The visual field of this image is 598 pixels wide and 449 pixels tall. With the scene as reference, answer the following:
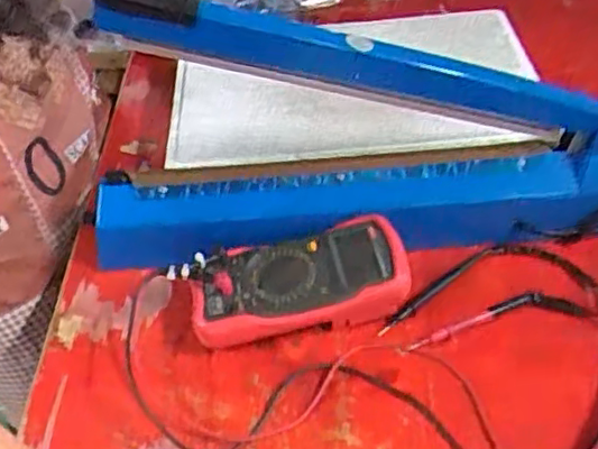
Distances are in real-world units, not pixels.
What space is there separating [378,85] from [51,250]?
0.39 m

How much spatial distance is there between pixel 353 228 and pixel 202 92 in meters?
0.25

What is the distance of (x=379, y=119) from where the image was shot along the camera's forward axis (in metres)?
0.79

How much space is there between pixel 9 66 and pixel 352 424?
1.548 feet

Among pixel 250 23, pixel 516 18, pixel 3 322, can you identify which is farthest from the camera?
pixel 516 18

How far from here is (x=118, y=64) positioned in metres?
0.94

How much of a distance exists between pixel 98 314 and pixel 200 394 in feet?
0.48

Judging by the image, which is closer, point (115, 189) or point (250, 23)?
point (250, 23)

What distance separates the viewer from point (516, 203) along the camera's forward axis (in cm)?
69.7

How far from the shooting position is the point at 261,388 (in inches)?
24.21

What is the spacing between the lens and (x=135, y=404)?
61.4cm

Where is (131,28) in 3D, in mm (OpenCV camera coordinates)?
(-135, -158, 578)

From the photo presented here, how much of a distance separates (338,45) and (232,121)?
9.25 inches

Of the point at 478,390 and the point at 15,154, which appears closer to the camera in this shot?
the point at 478,390

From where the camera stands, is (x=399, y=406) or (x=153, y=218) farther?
(x=153, y=218)

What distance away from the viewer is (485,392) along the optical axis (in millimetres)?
607

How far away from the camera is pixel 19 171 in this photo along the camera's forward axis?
0.74 meters

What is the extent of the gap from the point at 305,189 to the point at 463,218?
15.6cm

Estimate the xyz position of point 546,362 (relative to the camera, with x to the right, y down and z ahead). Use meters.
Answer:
(0.211, 0.117, 0.624)

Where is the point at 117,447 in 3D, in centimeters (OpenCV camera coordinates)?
(-14.9, 18.3, 58.9)

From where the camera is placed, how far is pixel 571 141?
68.9cm

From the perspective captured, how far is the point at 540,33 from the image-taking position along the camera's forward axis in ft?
4.04

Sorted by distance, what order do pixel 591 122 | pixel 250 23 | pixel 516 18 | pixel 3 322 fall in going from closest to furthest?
1. pixel 250 23
2. pixel 591 122
3. pixel 3 322
4. pixel 516 18
